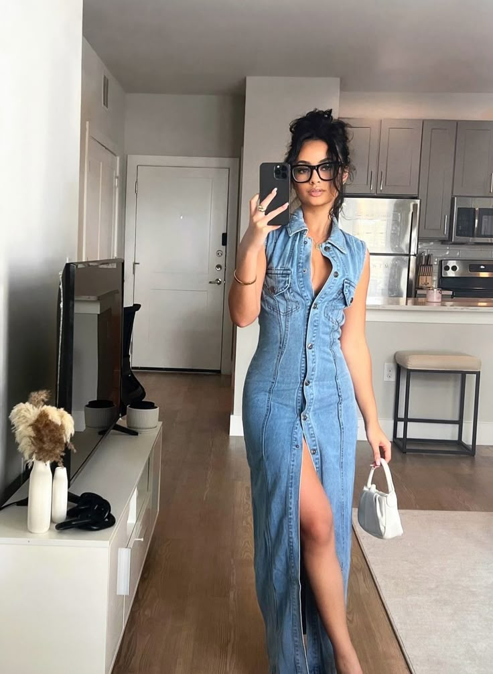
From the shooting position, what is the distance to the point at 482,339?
14.4ft

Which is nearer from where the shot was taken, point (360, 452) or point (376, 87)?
point (360, 452)

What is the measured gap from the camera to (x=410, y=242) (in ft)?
19.3

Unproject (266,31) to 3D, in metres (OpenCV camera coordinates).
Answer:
(0.12, -1.87, 4.20)

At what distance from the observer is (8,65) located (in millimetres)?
1691

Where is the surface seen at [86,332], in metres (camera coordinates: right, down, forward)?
(-0.45, -0.01, 1.91)

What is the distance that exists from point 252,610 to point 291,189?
1.35 m

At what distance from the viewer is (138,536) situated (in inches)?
84.0

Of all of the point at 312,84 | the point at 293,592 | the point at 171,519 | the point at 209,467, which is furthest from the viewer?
the point at 312,84

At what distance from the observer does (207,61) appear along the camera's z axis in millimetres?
5016

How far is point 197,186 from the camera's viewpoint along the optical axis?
21.2 ft

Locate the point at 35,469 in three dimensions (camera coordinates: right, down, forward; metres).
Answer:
(-0.48, 0.30, 1.55)

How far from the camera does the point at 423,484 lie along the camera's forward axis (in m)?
3.60

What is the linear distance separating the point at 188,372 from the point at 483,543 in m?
4.08

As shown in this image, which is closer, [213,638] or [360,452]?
[213,638]

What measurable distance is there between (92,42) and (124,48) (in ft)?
0.74

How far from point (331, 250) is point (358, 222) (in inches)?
174

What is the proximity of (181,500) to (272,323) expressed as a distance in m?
1.80

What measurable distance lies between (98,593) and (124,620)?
1.36ft

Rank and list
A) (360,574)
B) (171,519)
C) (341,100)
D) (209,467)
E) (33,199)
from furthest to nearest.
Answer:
(341,100) > (209,467) > (171,519) > (360,574) > (33,199)

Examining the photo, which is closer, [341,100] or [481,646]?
[481,646]

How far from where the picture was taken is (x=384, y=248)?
5902 mm

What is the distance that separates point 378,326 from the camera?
4395 millimetres
